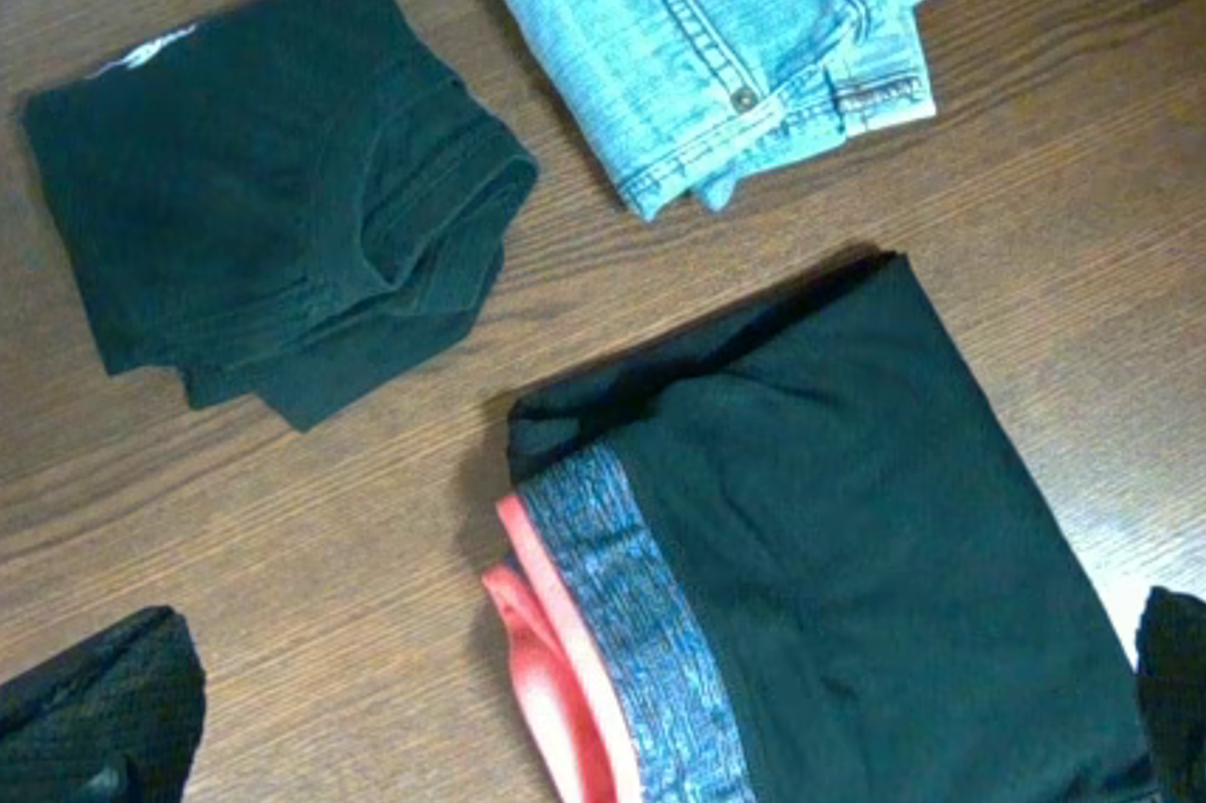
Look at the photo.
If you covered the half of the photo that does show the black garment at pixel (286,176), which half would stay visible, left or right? Right.
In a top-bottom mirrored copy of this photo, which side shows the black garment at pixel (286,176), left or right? Left.
